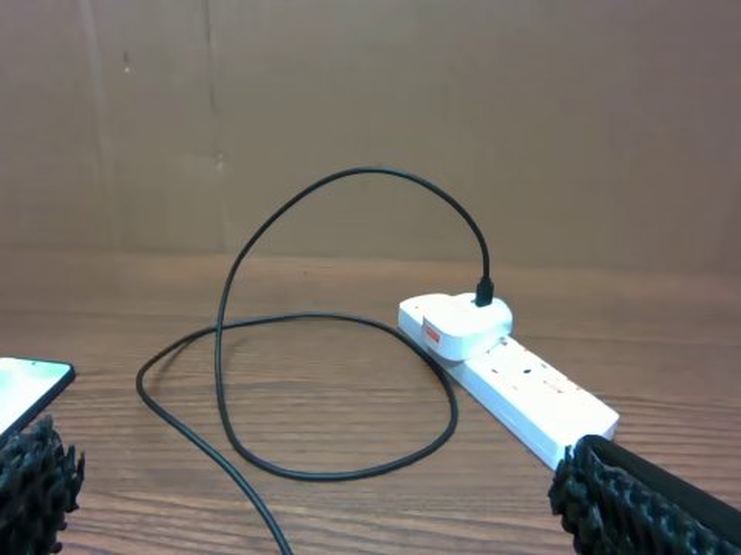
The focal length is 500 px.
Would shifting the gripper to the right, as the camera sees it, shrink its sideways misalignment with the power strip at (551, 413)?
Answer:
yes
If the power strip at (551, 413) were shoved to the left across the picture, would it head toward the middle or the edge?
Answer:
the middle
